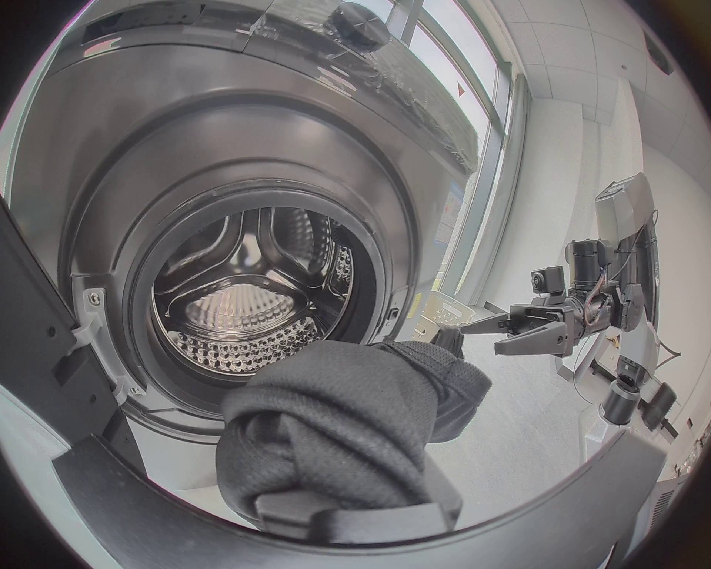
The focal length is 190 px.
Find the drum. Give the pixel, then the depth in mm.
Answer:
[238,297], 442 mm

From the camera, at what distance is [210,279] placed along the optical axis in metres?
0.38

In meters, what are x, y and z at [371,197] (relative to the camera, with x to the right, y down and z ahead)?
(0.018, -0.098, 0.204)

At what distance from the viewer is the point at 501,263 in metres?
1.82

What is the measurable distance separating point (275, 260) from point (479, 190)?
196.7cm

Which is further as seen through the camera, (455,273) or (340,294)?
(455,273)

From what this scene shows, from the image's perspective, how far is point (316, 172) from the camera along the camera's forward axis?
0.518 feet

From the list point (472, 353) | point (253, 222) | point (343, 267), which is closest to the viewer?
point (253, 222)

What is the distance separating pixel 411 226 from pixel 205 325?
512mm

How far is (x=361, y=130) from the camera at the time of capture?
0.15 m

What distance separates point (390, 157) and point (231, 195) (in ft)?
0.53

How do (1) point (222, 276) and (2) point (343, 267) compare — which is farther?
(2) point (343, 267)

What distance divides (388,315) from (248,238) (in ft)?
1.10

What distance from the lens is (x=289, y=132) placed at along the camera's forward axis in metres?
0.13

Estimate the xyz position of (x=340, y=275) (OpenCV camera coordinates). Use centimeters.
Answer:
(-4.1, -2.6, 54.6)

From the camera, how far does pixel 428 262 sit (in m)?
0.32

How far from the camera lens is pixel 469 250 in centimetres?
177.1

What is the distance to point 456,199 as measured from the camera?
0.967 feet
